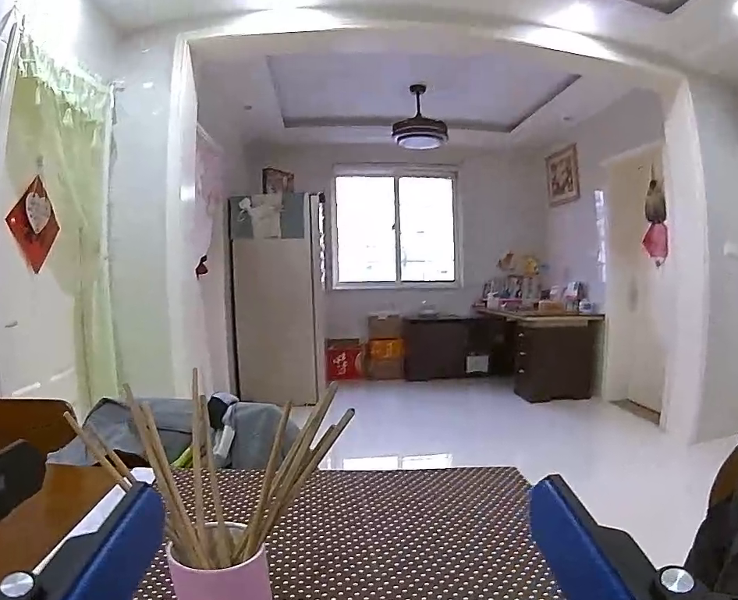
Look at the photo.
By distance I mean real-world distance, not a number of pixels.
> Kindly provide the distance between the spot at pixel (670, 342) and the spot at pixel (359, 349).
Close to 3.03 metres.
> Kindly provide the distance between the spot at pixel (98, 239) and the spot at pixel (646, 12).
Close to 3.18 metres.
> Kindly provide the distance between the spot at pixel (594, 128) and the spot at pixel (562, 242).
Close to 1.24 metres.
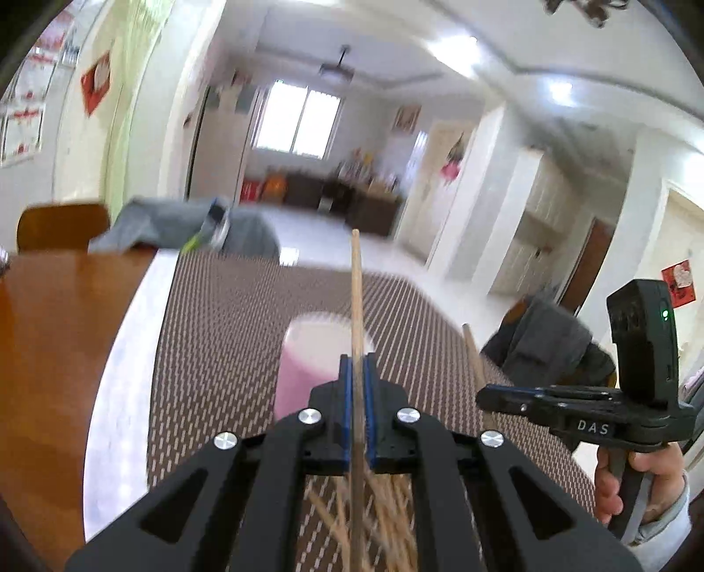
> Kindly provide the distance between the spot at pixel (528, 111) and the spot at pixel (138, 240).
Close to 3.90 metres.
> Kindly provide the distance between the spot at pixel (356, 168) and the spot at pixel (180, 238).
Close to 4.73 metres.
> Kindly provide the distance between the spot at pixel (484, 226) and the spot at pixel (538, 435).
Close to 3.27 metres.
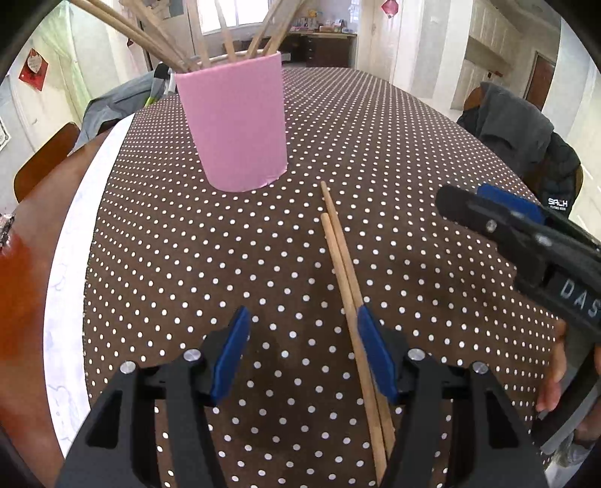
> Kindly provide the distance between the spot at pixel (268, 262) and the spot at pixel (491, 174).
Close to 0.31 metres.
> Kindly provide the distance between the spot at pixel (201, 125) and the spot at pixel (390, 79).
Close to 3.45 metres.
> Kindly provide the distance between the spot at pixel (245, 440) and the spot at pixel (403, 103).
Close to 0.49 metres.
